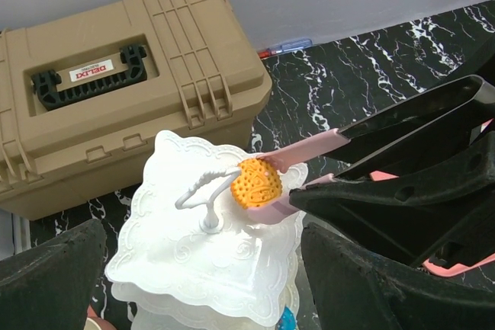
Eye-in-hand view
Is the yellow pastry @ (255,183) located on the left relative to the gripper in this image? no
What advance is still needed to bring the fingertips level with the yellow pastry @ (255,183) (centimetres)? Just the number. 9.5
